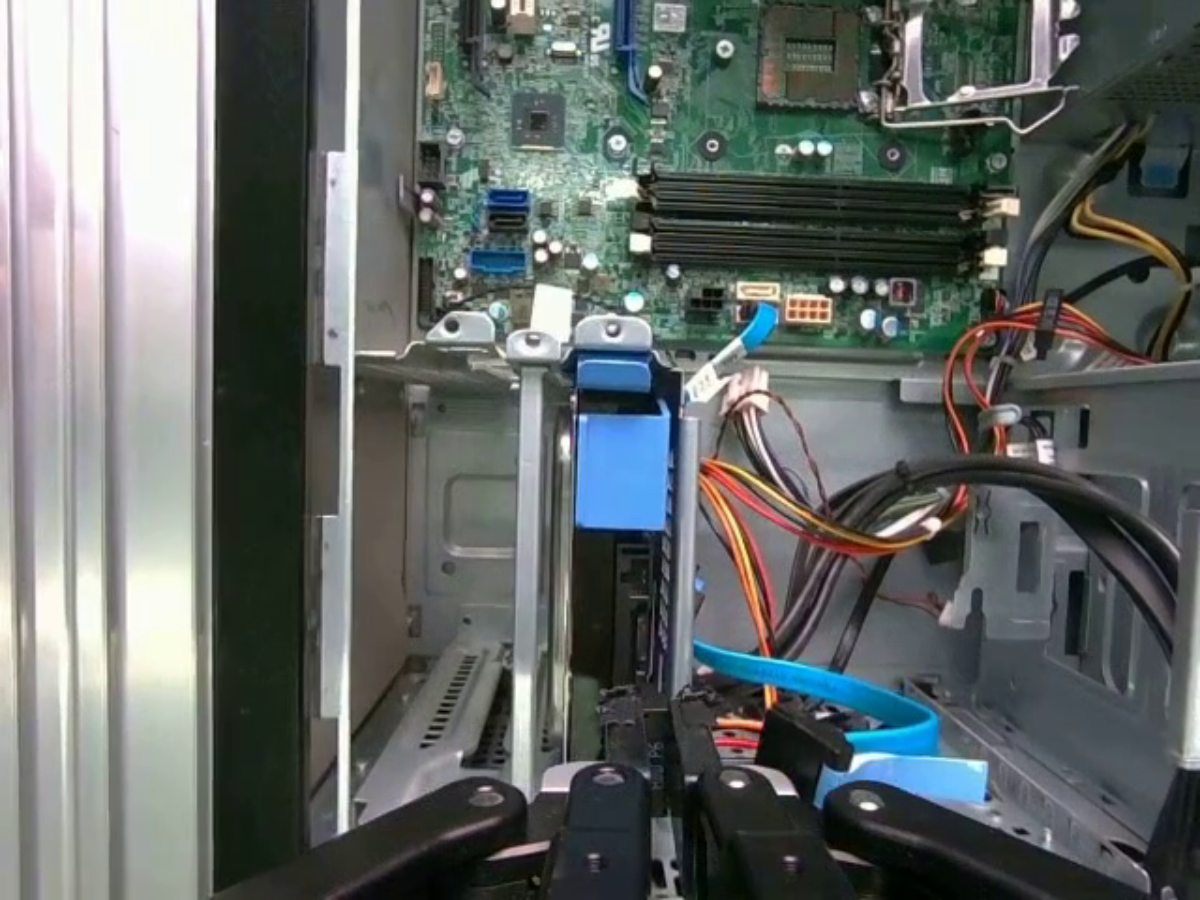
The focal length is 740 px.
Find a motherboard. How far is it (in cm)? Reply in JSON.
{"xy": [685, 164], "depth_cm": 30.3}
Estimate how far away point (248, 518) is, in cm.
15.1
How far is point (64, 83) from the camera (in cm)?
31.2
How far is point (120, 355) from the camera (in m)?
0.318
